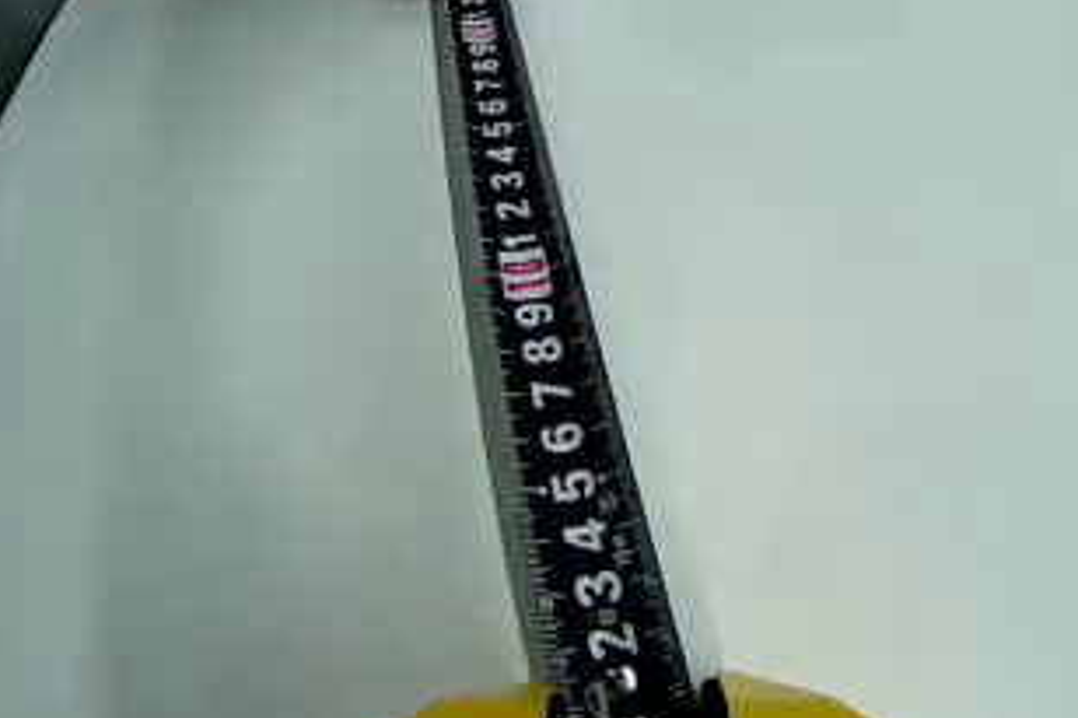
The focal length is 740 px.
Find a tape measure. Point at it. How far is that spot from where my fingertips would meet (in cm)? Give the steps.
Where the fingertips would meet: at (634, 676), depth ≈ 12.5 cm
Tape measure: at (572, 520), depth ≈ 13.1 cm
Ahead = object depth − fingertip depth = 13.1 − 12.5 = 0.6 cm
Right of the fingertips ≈ -1.1 cm
Down from the fingertips ≈ -2.9 cm
Total distance = √(ahead² + right² + down²) = √(0.6² + (-1.1)² + (-2.9)²) = 3.2 cm
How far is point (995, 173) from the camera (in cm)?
19.5
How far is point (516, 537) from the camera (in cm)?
13.5
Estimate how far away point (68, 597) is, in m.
0.13
